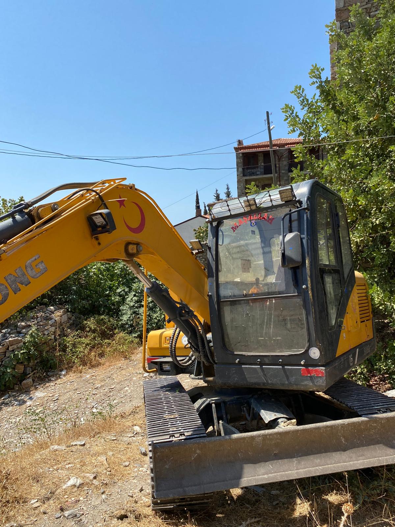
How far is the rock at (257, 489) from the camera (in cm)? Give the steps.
Edges: (249, 486), (263, 492)
Actual size ≈ 14.2 cm
Size in pixels = √((263 − 249)² + (492 − 486)²) = 15 px
Focal length ≈ 390 px
Depth = focal length × actual size / size in pixels = 390 × 14.2 / 15 = 369.2 cm
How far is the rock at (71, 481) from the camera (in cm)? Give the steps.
Edges: (64, 484), (83, 483)
Actual size ≈ 18.6 cm
Size in pixels = √((83 − 64)² + (484 − 483)²) = 19 px
Depth = focal length × actual size / size in pixels = 390 × 18.6 / 19 = 381.8 cm
